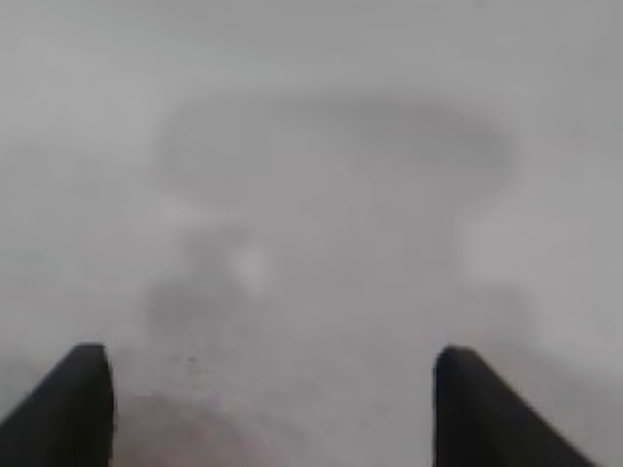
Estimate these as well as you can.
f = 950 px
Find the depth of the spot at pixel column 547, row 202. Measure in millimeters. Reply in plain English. In camera coordinates, the spot at pixel column 547, row 202 has a depth of 235 millimeters.
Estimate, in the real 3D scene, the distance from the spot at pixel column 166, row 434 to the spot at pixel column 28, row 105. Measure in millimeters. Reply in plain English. The distance separating the spot at pixel column 166, row 434 and the spot at pixel column 28, row 105 is roughly 90 millimeters.
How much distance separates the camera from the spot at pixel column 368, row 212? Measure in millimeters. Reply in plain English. Measured from the camera, the spot at pixel column 368, row 212 is 235 millimeters away.
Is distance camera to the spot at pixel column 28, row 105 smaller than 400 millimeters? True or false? true
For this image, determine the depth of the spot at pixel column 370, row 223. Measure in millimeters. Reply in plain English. The camera sees the spot at pixel column 370, row 223 at a depth of 235 millimeters.
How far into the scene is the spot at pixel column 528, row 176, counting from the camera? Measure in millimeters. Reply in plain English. Seen from the camera, the spot at pixel column 528, row 176 lies at a depth of 235 millimeters.
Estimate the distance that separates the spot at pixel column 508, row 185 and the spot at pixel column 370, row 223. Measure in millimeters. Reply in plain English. The direct distance between the spot at pixel column 508, row 185 and the spot at pixel column 370, row 223 works out to 35 millimeters.
